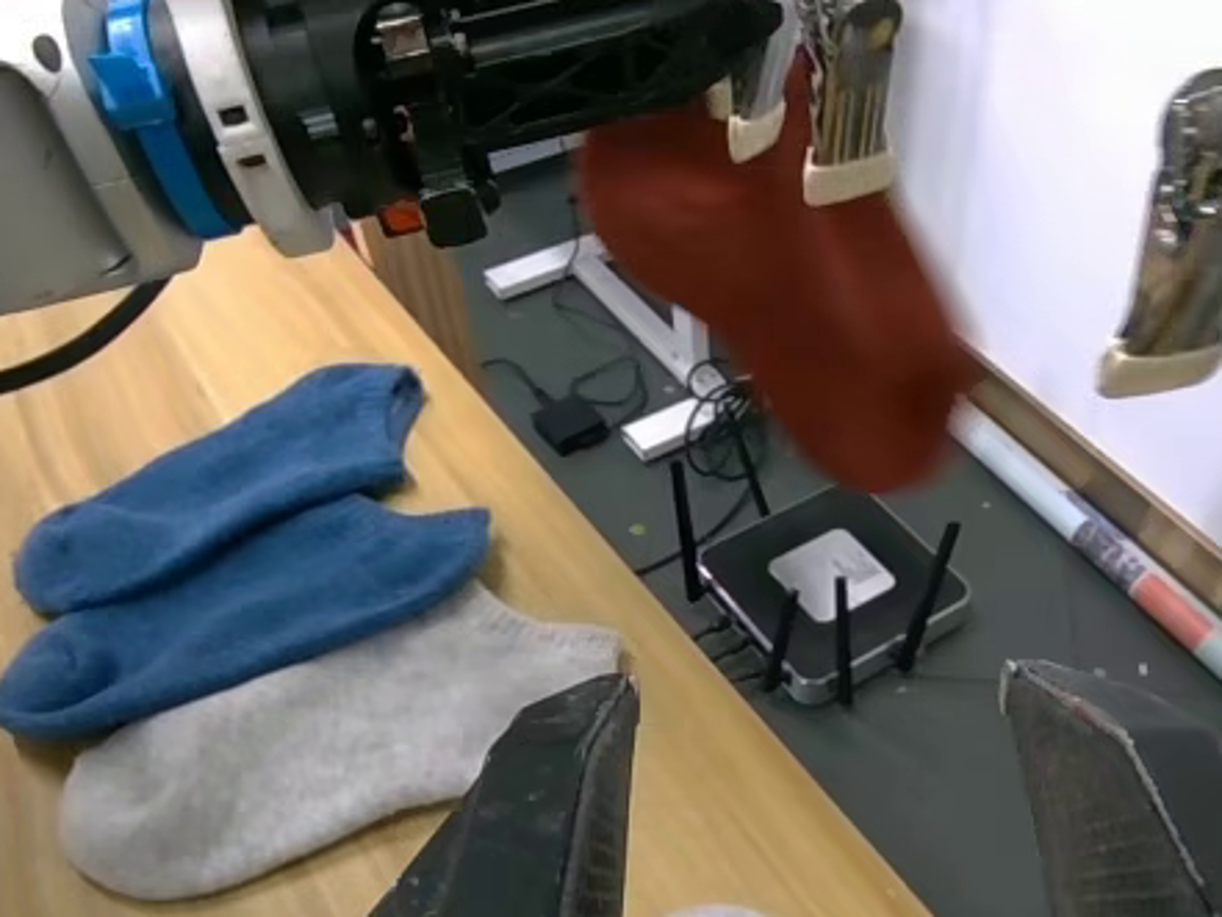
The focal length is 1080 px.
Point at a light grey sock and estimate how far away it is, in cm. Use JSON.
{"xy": [264, 771], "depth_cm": 34.9}
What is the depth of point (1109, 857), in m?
0.078
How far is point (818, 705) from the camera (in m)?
1.160
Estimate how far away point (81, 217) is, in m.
0.231
